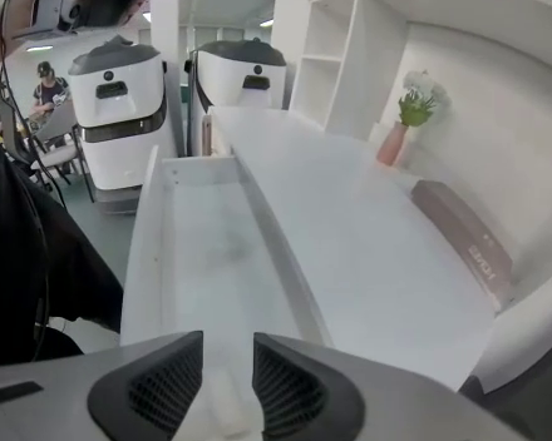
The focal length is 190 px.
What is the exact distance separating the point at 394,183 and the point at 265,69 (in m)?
0.983

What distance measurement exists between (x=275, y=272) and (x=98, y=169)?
51.90 inches

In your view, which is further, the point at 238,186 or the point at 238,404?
the point at 238,186

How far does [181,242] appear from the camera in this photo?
32.8 cm

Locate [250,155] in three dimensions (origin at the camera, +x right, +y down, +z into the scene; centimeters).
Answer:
(-5.5, -15.0, 42.8)

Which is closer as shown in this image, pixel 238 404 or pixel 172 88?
pixel 238 404

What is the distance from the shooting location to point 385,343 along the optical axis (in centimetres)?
18.2

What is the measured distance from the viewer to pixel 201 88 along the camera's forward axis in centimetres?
100.6

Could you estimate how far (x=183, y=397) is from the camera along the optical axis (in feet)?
0.217

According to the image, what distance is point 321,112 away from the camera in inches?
35.60

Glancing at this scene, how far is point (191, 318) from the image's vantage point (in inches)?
9.25

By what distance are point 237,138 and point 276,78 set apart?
858 mm

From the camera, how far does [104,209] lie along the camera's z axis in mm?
1030

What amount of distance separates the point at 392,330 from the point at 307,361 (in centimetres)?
19.0

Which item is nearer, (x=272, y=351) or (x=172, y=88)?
(x=272, y=351)

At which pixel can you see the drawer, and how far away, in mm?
(197, 241), 339 mm

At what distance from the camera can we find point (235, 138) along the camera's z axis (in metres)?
0.496

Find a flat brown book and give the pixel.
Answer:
(464, 241)

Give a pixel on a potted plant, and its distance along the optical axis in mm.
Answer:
[392, 139], 545 mm

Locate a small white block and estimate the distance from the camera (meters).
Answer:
(226, 404), 0.168 meters

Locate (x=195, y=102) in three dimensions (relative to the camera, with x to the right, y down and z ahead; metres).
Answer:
(-0.510, -0.829, 1.120)
